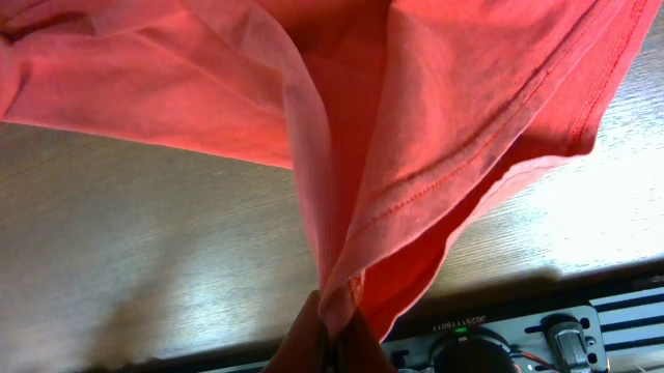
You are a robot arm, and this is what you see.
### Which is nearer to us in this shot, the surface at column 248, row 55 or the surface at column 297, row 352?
surface at column 297, row 352

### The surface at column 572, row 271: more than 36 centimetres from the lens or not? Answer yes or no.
No.

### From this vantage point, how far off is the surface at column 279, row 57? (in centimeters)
24.5

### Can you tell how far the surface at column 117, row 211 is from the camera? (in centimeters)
32.9

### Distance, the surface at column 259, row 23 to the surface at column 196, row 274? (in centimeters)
24.3

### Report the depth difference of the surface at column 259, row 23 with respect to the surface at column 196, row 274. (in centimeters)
-9.8

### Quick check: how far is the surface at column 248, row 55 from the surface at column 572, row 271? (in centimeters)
31.2

